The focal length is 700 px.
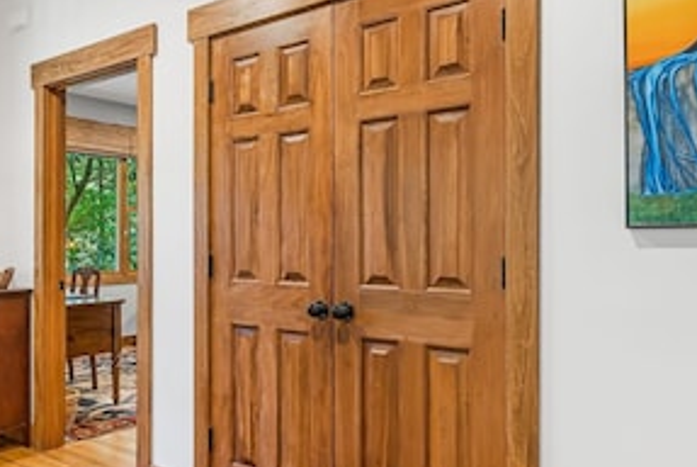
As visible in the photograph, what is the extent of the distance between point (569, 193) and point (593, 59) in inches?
14.5

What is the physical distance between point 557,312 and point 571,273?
0.12 metres

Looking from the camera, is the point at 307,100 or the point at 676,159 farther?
the point at 307,100

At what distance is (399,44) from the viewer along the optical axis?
7.97ft

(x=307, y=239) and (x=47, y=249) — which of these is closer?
(x=307, y=239)

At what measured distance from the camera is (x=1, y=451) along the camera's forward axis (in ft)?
11.7

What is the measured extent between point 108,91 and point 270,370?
15.7 feet

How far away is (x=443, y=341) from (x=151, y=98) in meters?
1.73

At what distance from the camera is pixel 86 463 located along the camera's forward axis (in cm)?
346

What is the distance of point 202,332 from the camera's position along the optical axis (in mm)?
2898

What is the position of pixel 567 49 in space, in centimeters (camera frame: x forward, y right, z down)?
(213, 58, -51)

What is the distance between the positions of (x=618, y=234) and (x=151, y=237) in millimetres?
1928

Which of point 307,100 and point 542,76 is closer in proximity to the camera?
point 542,76

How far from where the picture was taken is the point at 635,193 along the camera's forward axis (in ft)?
6.63

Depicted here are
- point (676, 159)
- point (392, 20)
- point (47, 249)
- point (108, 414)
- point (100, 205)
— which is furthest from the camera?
point (100, 205)

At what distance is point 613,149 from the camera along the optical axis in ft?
6.80

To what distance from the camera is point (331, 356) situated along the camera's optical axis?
257 cm

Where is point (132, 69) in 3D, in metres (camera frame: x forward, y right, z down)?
(3.32, -1.07, -0.81)

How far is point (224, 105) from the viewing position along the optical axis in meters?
2.87

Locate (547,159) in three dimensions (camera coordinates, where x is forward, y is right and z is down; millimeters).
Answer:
(2152, 542, -210)

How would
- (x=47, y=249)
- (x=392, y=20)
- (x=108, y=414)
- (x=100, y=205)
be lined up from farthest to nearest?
(x=100, y=205), (x=108, y=414), (x=47, y=249), (x=392, y=20)

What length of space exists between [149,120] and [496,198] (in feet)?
5.48

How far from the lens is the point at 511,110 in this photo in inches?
86.0
